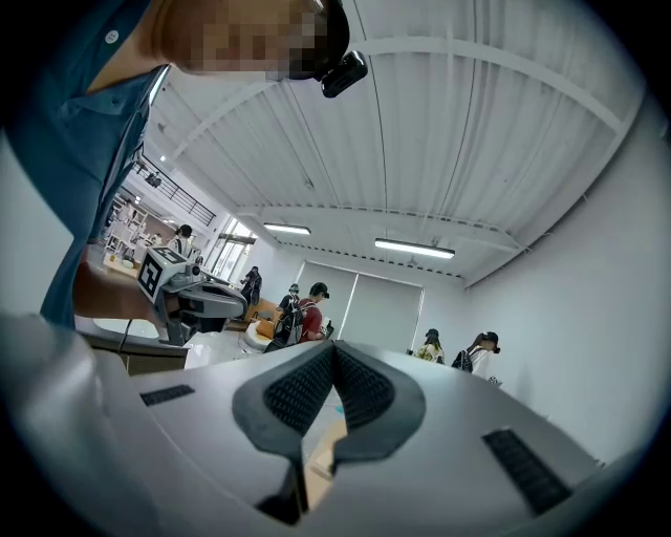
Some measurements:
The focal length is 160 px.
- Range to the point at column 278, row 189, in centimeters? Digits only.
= 225.6
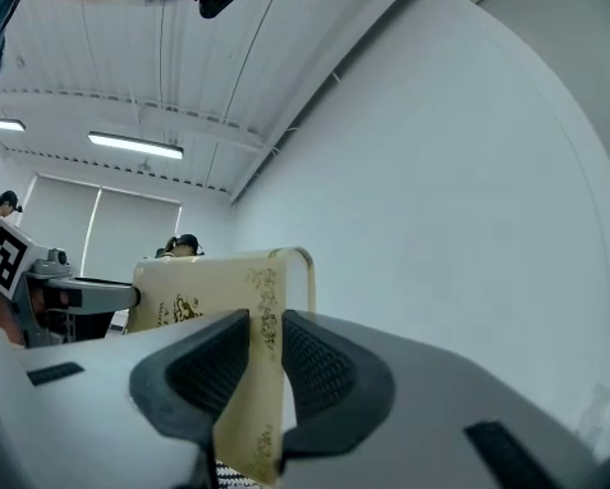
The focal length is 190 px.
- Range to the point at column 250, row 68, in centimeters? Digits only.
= 112.7
